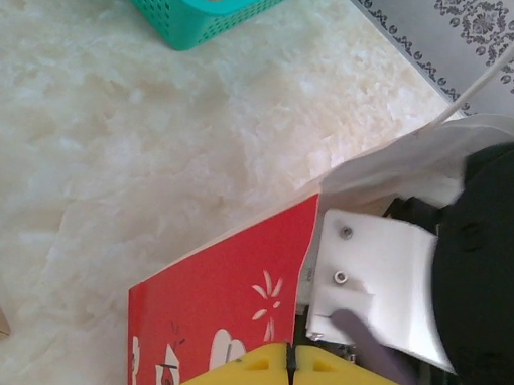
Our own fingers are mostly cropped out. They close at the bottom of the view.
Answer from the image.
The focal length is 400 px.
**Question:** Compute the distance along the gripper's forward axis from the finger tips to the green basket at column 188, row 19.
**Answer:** 32.7 centimetres in the pointing direction.

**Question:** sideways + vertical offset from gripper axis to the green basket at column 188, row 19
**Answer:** Go 9.3 centimetres left and 8.0 centimetres up.

